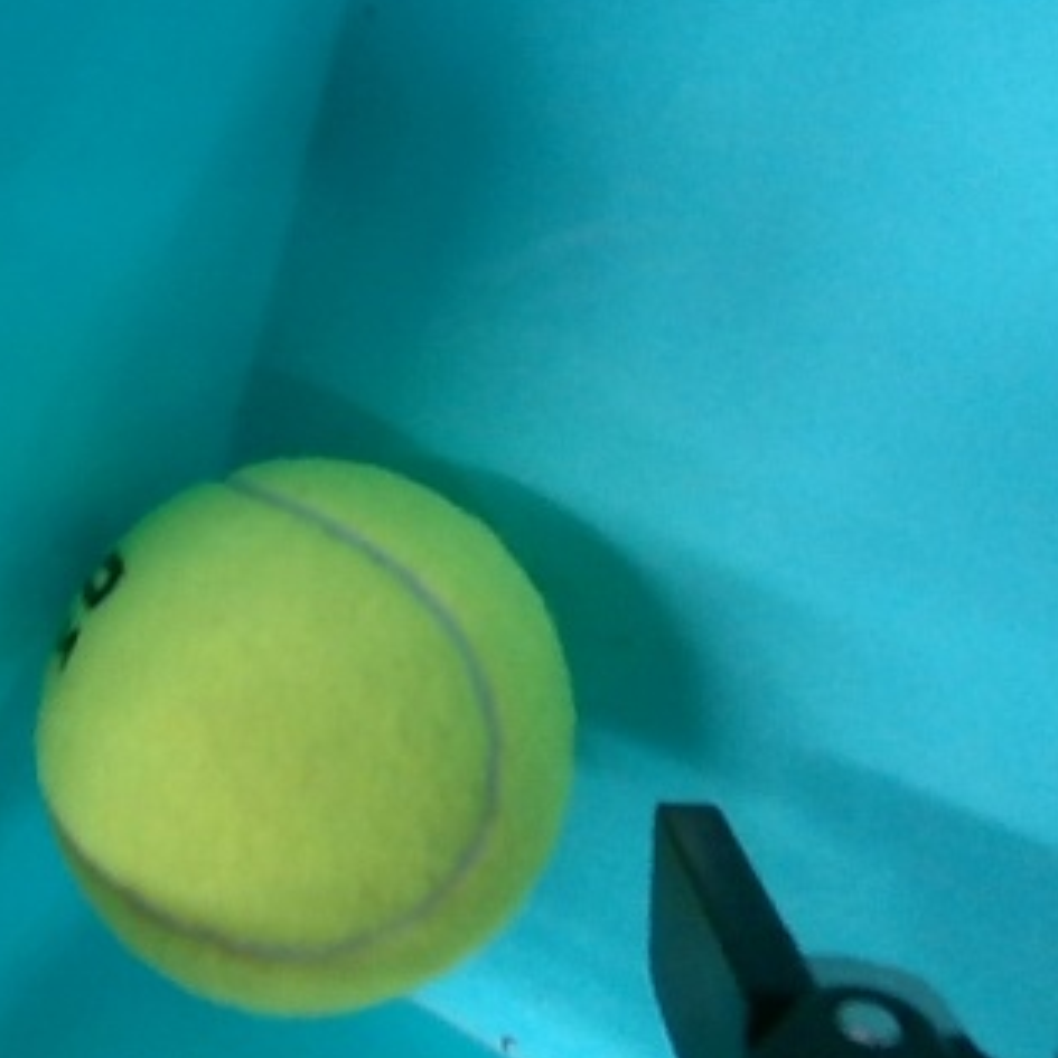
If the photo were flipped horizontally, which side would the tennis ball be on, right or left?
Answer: Right
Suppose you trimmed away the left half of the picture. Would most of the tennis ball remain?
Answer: No
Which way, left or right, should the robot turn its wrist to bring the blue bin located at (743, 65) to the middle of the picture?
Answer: Right
